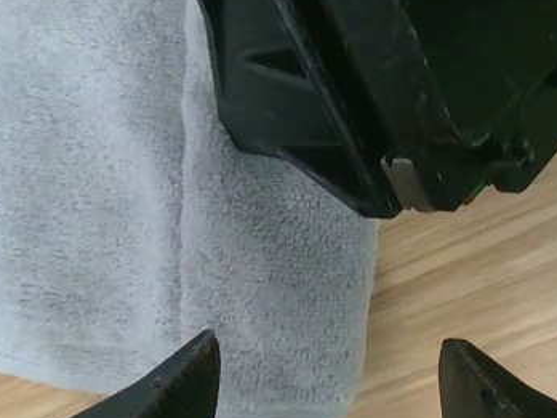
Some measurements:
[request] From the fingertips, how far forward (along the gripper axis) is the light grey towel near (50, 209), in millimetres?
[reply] About 53 millimetres
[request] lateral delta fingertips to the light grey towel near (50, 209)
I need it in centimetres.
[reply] 8 centimetres to the left
